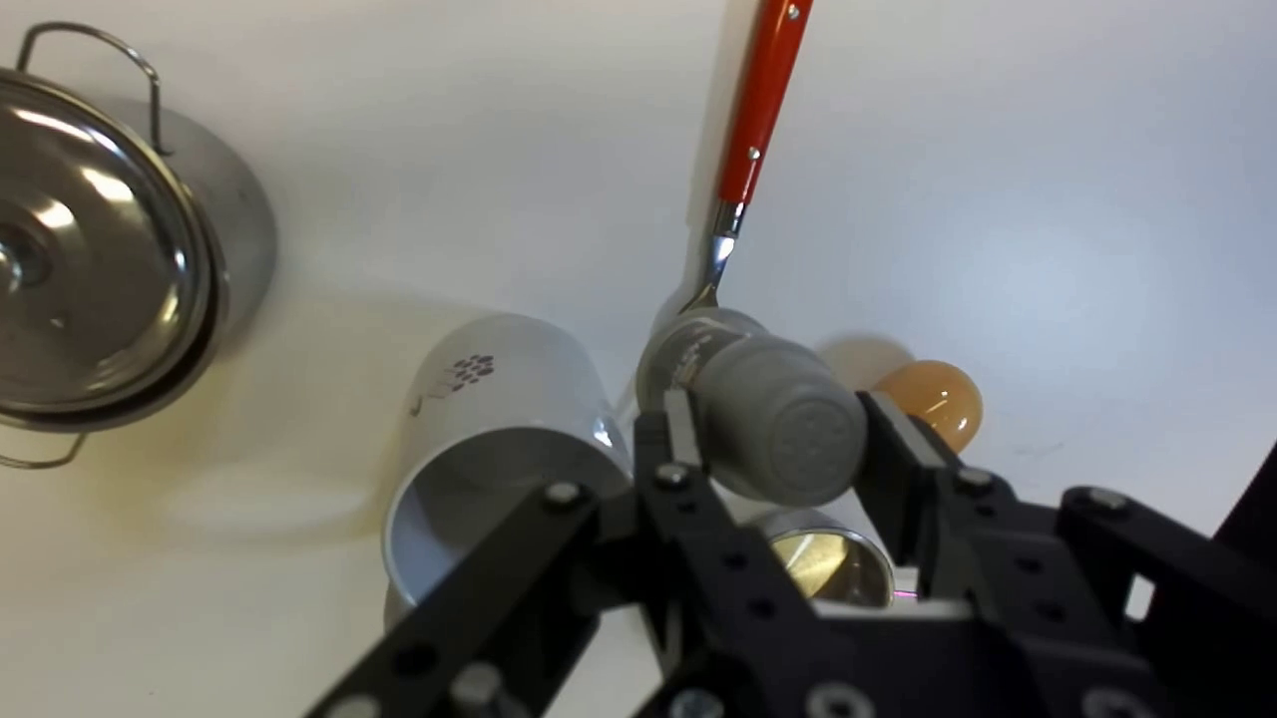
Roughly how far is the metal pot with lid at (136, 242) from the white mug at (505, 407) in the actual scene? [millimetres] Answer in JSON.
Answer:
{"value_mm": 107}
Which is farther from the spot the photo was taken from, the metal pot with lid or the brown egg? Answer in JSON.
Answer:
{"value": "brown egg"}
